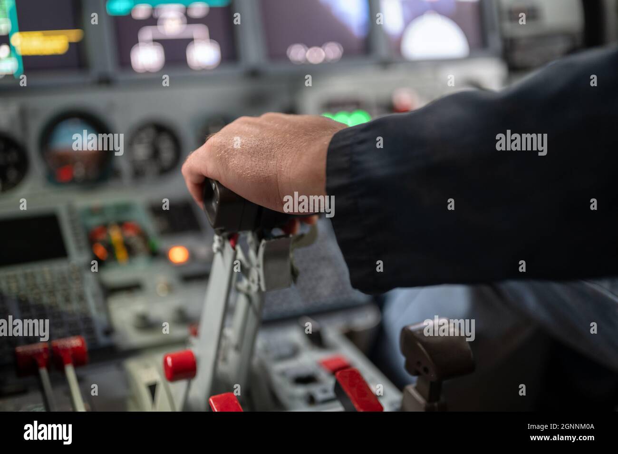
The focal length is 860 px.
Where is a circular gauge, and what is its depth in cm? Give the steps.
Pixel: (78, 149)
Edges: (41, 136), (111, 159)
Size in the image = √((111 - 41)² + (159 - 136)²) = 74 px
Real size ≈ 8.8 cm
Depth = focal length × real size / size in the image = 860 × 8.8 / 74 = 102.3 cm
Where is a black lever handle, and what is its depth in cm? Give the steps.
Pixel: (237, 212)
Edges: (204, 200), (283, 225)
Size in the image = √((283 - 204)² + (225 - 200)²) = 83 px
Real size ≈ 5.3 cm
Depth = focal length × real size / size in the image = 860 × 5.3 / 83 = 54.9 cm
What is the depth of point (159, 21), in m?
1.061
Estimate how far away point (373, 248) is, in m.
0.473
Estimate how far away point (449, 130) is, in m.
0.454
